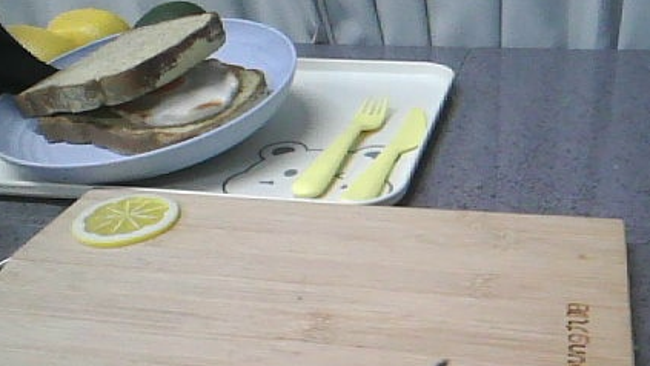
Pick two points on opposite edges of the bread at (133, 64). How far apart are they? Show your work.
Real size ≈ 15.1 cm
Edges: (29, 116), (220, 21)
Apparent size = √((220 − 29)² + (116 − 21)²) = 213 px
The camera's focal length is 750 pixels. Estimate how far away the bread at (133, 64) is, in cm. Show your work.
Distance = focal length × real size ÷ apparent size = 750 × 15.1 ÷ 213 = 53.2 cm
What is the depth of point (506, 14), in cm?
73.4
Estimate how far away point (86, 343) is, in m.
0.35
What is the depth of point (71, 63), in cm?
60.7
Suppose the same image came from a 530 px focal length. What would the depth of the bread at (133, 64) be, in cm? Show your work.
Distance = focal length × real size ÷ apparent size = 530 × 15.1 ÷ 213 = 37.6 cm
